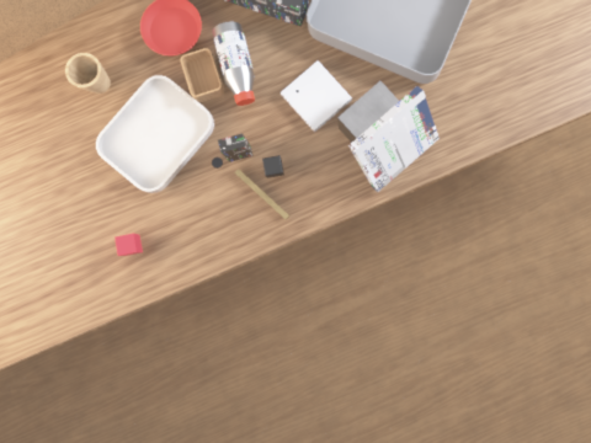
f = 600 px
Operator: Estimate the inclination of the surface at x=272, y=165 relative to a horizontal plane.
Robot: about 0°
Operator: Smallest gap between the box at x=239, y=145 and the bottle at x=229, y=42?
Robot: about 6.2cm
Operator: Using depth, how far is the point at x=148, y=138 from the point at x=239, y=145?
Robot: about 17.8cm
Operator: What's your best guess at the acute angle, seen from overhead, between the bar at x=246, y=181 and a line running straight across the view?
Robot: about 43°
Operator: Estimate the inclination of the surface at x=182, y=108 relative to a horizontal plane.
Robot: about 0°
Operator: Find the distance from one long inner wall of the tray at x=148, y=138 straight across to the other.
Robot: about 12.4cm
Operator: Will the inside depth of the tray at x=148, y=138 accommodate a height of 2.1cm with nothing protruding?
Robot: no
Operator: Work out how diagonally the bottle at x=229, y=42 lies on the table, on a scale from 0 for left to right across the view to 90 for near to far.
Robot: about 75°
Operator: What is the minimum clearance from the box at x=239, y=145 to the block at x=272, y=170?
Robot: about 2.0cm
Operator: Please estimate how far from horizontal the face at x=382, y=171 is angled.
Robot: about 61°
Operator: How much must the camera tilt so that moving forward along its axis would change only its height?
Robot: about 7°
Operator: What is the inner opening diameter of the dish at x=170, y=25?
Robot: about 9.6cm
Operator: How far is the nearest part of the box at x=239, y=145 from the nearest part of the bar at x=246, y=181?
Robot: about 1.5cm
